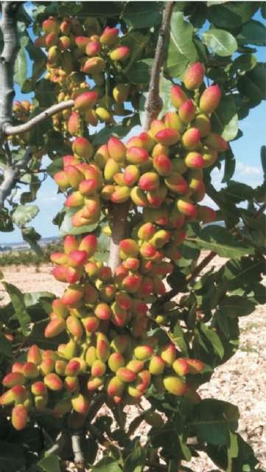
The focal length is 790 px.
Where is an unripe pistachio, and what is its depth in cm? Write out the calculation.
Location: (210, 99)
Edges: (203, 112), (217, 85)
Size in the image = √((217 − 203)² + (112 − 85)²) = 30 px
Actual size ≈ 2.3 cm
Distance = focal length × actual size / size in the image = 790 × 2.3 / 30 = 60.6 cm
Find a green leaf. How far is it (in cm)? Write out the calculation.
Location: (180, 46)
Edges: (178, 78), (181, 12)
Size in the image = √((181 − 178)² + (78 − 12)²) = 66 px
Actual size ≈ 5.3 cm
Distance = focal length × actual size / size in the image = 790 × 5.3 / 66 = 63.4 cm
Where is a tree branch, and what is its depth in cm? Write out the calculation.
Location: (184, 283)
Edges: (151, 312), (216, 253)
Size in the image = √((216 − 151)² + (312 − 253)²) = 88 px
Actual size ≈ 8.5 cm
Distance = focal length × actual size / size in the image = 790 × 8.5 / 88 = 76.3 cm
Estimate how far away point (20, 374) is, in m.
0.637
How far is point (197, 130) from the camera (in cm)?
59.9
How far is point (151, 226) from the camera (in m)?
0.617
